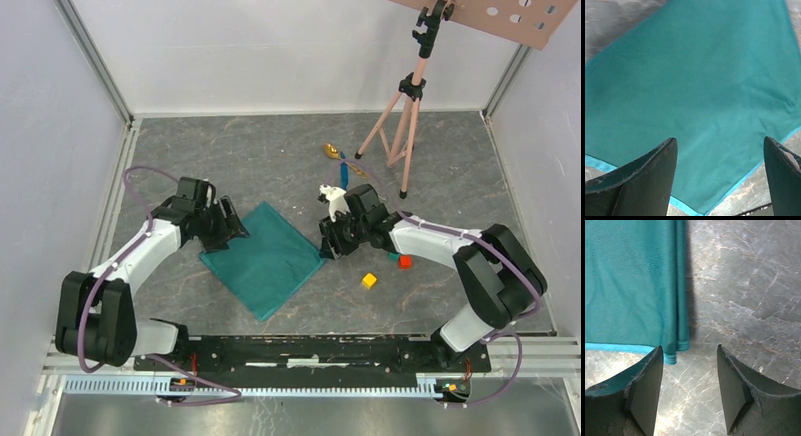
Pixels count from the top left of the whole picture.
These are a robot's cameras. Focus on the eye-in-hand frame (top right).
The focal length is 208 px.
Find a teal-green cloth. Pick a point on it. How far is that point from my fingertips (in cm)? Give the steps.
Where the fingertips would meet: at (719, 141), depth ≈ 14.9 cm
Teal-green cloth: at (678, 81), depth ≈ 19.4 cm
Ahead = object depth - fingertip depth = 19.4 - 14.9 = 4.5 cm
Right of the fingertips ≈ -3.9 cm
Down from the fingertips ≈ -5.1 cm
Distance = sqrt(ahead^2 + right^2 + down^2) = sqrt(4.5^2 + (-3.9)^2 + (-5.1)^2) = 7.8 cm
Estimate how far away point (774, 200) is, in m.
0.117
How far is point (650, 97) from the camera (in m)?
0.188
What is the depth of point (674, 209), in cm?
27.3
